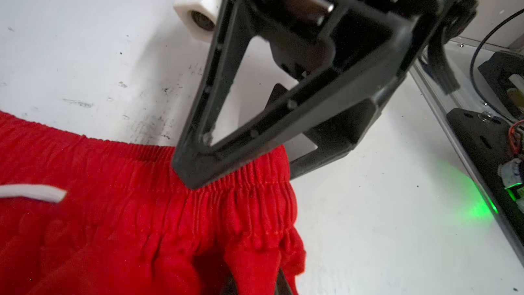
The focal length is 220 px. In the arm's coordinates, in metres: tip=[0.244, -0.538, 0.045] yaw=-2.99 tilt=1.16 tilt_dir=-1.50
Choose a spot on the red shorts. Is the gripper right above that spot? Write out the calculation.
Red shorts: pixel (164, 231)
Where the gripper would land: (251, 271)
Gap right in the image: about -0.043 m
Gap up in the image: about 0.020 m
Image right, in the arm's axes = (cos(yaw), sin(yaw)) = (cos(-2.99), sin(-2.99)) = (-0.989, -0.151)
Image up, in the arm's axes = (-sin(yaw), cos(yaw)) = (0.151, -0.989)
Move = gap right * image right + gap up * image up = -0.043 * (-0.989, -0.151) + 0.020 * (0.151, -0.989) = (0.046, -0.013) m
Goal = tip + move = (0.244, -0.538) + (0.046, -0.013) = (0.290, -0.551) m
Length of the move = sqrt(0.046^2 + (-0.013)^2) = 0.048 m
Lined up (within 0.02 m)? 0.048 >= 0.02, so no
